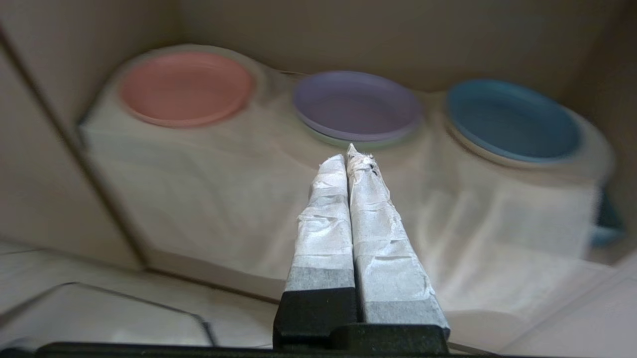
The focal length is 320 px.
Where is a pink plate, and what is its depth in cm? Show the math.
Pixel: (186, 88)
Edges: (119, 88), (256, 88)
Apparent size = 256 − 119 = 137 px
Physical size ≈ 20.4 cm
Depth = focal length × physical size / apparent size = 320 × 20.4 / 137 = 47.6 cm
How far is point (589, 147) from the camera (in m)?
0.46
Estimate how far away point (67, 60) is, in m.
0.45
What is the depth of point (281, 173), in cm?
42.0
